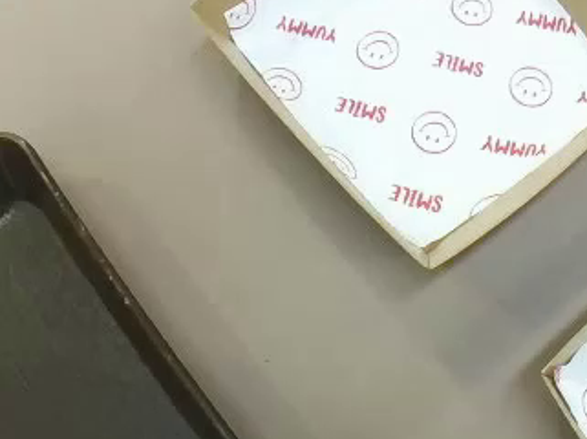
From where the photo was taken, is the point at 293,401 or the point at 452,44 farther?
the point at 452,44

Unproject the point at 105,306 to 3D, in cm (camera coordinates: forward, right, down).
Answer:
(26.0, -7.6, 3.4)

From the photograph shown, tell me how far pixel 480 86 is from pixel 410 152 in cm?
4.1

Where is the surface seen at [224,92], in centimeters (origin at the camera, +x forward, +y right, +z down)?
(27.9, -3.0, -5.4)

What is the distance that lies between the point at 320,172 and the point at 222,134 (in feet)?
0.148

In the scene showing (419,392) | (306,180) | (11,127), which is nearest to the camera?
(419,392)

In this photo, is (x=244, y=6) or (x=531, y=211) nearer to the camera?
(x=531, y=211)

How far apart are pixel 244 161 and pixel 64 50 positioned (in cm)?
11.1

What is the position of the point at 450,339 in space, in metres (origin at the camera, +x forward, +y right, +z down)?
(0.238, 0.058, 0.044)

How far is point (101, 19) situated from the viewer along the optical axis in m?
0.300

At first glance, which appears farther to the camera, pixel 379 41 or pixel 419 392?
pixel 379 41

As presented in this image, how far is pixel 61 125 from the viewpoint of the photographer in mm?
288

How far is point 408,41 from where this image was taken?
27.1 cm

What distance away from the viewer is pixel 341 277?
25.1 centimetres

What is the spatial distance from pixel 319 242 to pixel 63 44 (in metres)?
0.159

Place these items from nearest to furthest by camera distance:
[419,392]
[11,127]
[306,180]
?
1. [419,392]
2. [306,180]
3. [11,127]

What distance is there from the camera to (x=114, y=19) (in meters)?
0.299

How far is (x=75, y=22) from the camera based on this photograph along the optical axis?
11.90 inches

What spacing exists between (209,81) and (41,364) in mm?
139

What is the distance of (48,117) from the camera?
11.45 inches

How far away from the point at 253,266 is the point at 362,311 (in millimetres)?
46

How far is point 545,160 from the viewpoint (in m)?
0.250

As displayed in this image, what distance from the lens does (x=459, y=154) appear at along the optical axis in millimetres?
255
